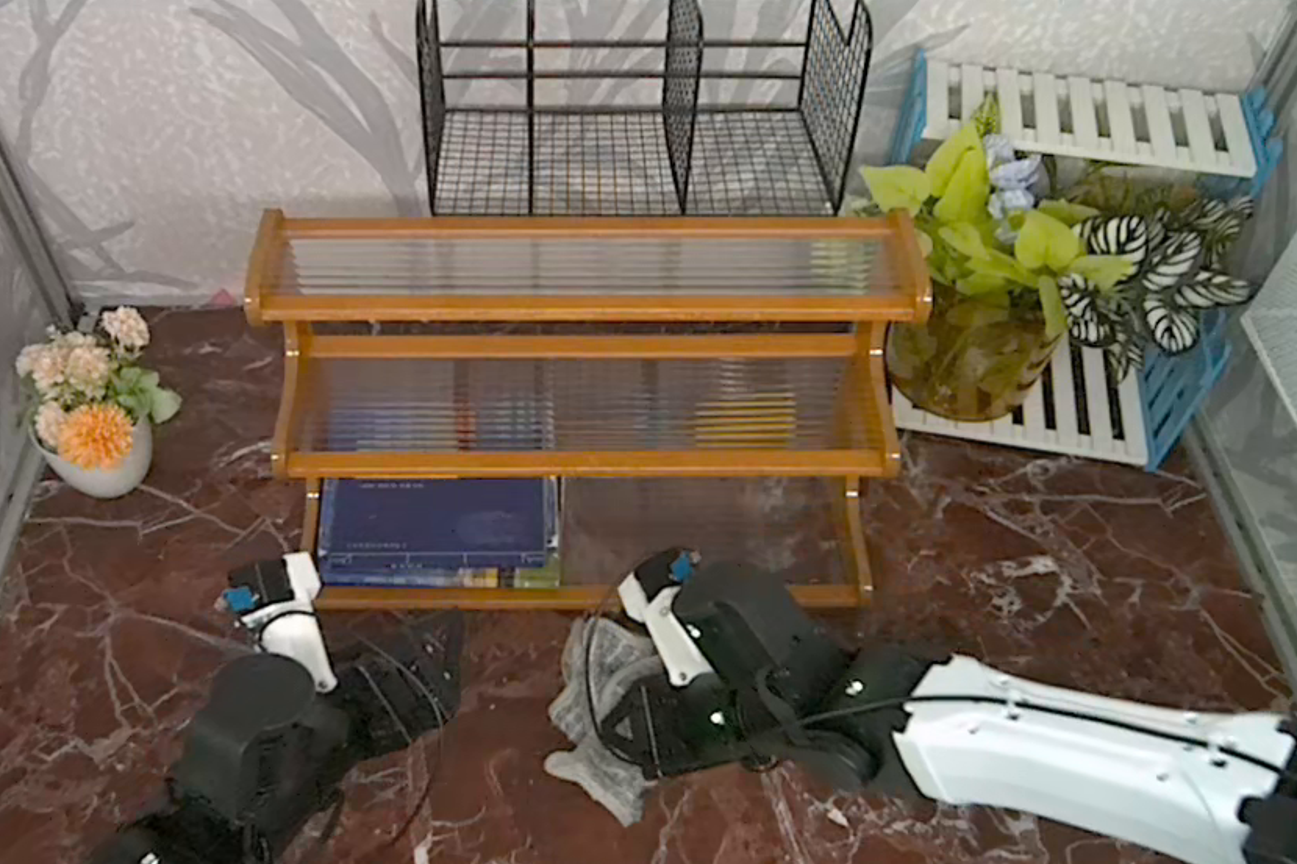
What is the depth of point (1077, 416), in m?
1.116
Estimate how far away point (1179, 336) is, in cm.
88.3
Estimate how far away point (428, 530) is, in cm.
100.3
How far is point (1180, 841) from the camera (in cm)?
50.1
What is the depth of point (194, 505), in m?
1.075
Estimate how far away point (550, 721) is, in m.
0.884
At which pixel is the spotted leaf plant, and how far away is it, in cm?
(1180, 275), 90.0 cm
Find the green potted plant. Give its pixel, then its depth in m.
(997, 269), 0.925 m
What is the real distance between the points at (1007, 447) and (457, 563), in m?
0.543
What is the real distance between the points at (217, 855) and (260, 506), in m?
0.483
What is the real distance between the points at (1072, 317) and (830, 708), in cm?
41.2
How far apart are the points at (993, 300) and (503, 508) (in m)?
0.468
